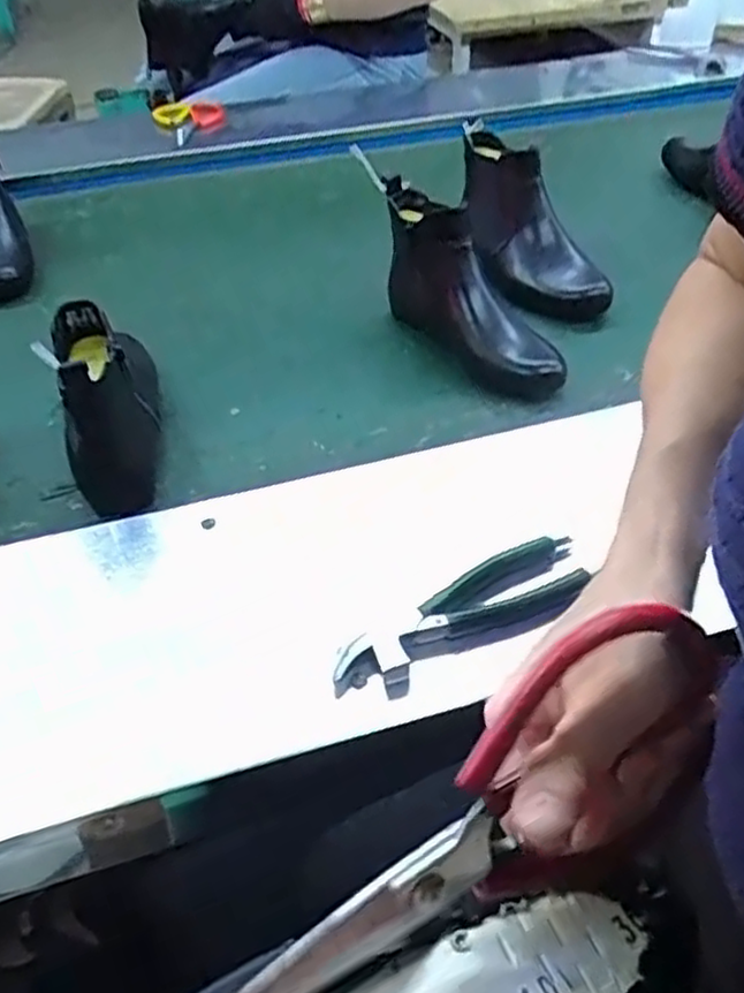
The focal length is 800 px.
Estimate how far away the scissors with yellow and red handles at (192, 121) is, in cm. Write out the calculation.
Endpoints: (151, 117), (225, 117)
Real size ≈ 11.6 cm
Size in pixels = 225 - 151 = 74 px
Depth = focal length · real size / size in pixels = 800 · 11.6 / 74 = 125.4 cm
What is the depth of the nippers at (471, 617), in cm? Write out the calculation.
Endpoints: (333, 683), (570, 553)
Real size ≈ 17.6 cm
Size in pixels = √((570 - 333)² + (683 - 553)²) = 270 px
Depth = focal length · real size / size in pixels = 800 · 17.6 / 270 = 52.1 cm
